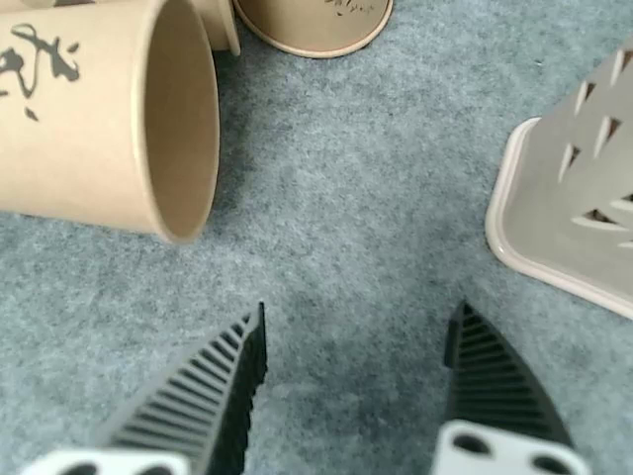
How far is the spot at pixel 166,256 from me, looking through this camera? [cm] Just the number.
19.6
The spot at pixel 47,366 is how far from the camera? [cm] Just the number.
18.6
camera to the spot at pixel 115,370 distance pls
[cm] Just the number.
18.4
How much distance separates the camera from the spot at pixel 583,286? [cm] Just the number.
18.1
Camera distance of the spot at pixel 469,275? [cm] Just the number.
18.9
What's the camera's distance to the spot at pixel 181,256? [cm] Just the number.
19.5
